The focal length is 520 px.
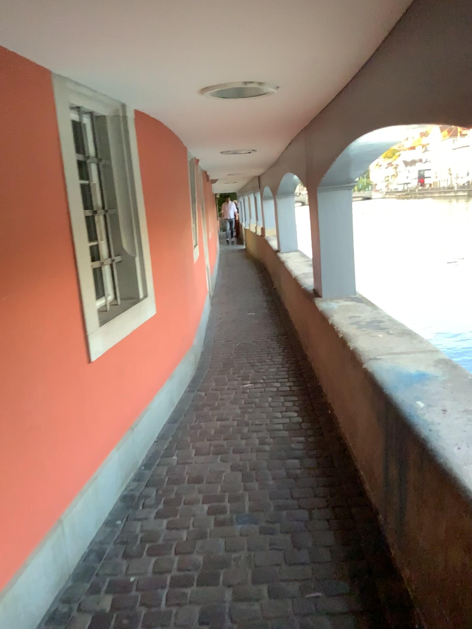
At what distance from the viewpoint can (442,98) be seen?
1412 mm

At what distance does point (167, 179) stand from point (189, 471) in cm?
216

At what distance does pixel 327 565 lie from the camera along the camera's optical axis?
2031 mm

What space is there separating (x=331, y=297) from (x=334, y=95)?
1.69 m

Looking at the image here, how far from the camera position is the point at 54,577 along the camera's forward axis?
197 centimetres

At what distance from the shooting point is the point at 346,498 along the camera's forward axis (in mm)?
2455

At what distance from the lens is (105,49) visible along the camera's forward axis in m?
1.84

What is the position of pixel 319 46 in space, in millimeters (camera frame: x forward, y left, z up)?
(1946, -315, 970)

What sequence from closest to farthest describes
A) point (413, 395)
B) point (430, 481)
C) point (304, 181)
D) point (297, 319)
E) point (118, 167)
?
point (430, 481) < point (413, 395) < point (118, 167) < point (304, 181) < point (297, 319)

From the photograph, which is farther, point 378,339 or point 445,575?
point 378,339

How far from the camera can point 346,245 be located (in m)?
4.10

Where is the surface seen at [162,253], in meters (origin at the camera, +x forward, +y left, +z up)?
(3.79, 0.53, 0.40)

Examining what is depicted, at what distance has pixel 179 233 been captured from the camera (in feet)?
13.6

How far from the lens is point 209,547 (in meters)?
2.18

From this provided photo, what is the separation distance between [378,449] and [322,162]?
217 cm

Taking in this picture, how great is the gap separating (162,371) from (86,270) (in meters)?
1.34

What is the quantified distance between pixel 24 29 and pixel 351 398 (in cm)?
216

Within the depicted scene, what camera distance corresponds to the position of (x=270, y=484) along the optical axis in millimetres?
2633

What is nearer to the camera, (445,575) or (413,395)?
(445,575)

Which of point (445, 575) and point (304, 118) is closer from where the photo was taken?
point (445, 575)

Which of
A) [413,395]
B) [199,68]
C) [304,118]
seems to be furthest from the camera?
[304,118]

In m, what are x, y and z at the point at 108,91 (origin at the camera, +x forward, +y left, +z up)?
(2.56, 0.62, 1.06)

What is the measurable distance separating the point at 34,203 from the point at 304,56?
119 centimetres
